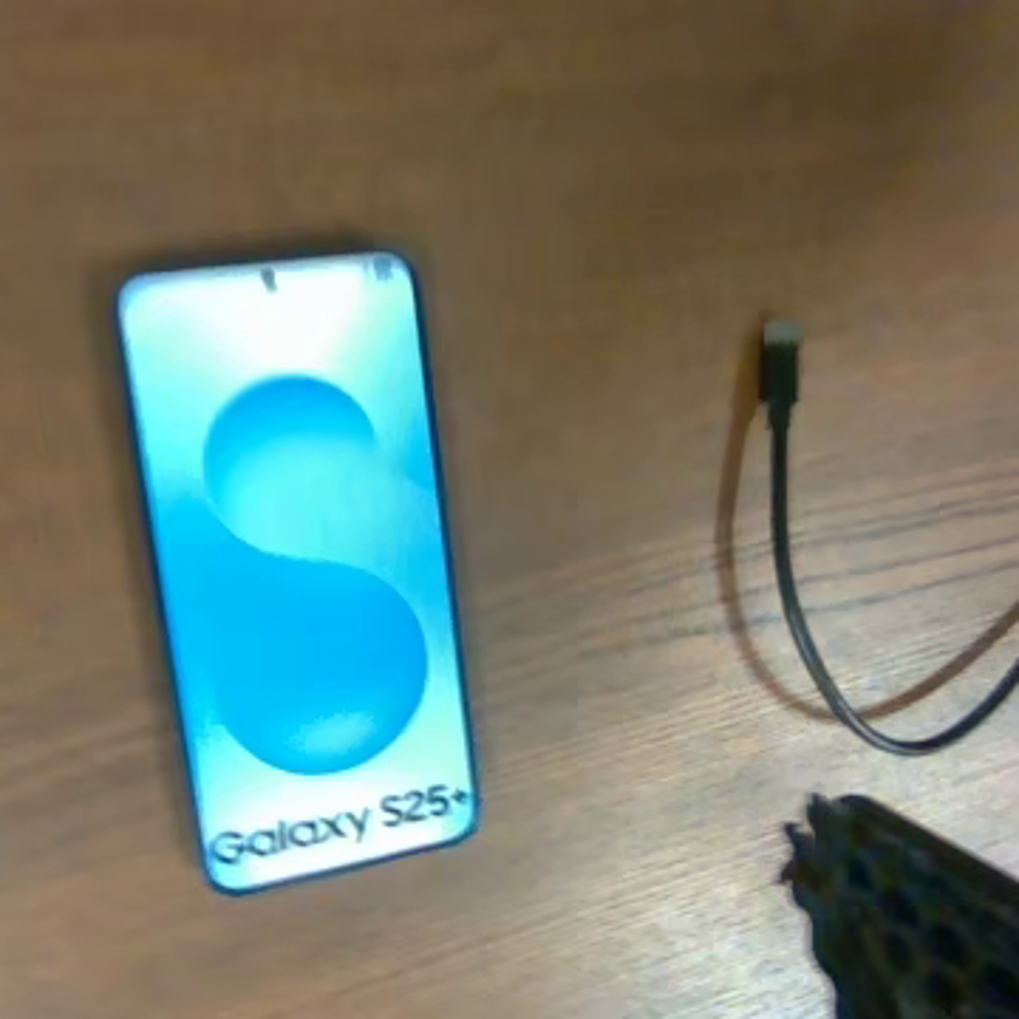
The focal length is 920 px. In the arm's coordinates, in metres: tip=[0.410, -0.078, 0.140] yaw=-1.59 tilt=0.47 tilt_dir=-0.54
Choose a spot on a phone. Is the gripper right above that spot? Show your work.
Phone: at (273, 349)
Spot straight below the gripper: (259, 617)
Offset right in the image ≈ 0.003 m
Offset up in the image ≈ 0.066 m
Image right, in the arm's axes = (cos(yaw), sin(yaw)) = (cos(-1.59), sin(-1.59)) = (-0.019, -1.000)
Image up, in the arm's axes = (-sin(yaw), cos(yaw)) = (1.000, -0.019)
Move = offset right * image right + offset up * image up = 0.003 * (-0.019, -1.000) + 0.066 * (1.000, -0.019) = (0.066, -0.004) m
Target = tip + move = (0.410, -0.078) + (0.066, -0.004) = (0.476, -0.082) m
Length of the move = sqrt(0.066^2 + (-0.004)^2) = 0.066 m
Lined up (within 0.02 m)? 0.066 >= 0.02, so no
